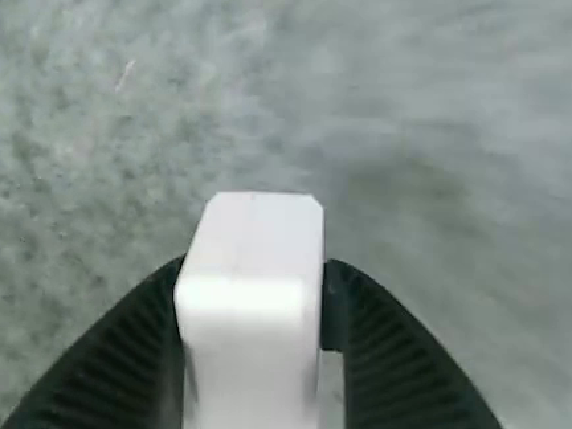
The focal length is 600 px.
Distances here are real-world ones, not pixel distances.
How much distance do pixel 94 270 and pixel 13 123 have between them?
0.140 feet

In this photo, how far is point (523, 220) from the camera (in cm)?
13.9

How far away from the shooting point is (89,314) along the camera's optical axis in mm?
165

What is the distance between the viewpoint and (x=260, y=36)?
12.2 centimetres

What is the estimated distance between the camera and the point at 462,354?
0.533 ft

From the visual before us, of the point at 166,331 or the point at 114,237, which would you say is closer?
the point at 166,331

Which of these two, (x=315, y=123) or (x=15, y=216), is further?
(x=15, y=216)

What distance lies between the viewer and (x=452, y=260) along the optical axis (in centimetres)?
14.7

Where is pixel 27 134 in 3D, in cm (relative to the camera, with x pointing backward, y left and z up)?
(-13.9, 6.0, 1.9)

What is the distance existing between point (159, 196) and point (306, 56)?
5.0cm

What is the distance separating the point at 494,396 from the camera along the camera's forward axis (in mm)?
169

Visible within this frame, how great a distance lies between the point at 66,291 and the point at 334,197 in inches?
3.03

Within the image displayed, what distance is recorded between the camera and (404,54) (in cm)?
12.1

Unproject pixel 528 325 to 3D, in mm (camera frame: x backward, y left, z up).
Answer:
(-155, -63, -28)

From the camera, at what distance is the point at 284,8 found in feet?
0.39

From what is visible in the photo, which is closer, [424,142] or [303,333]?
[303,333]

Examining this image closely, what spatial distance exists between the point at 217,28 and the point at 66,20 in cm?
3.2
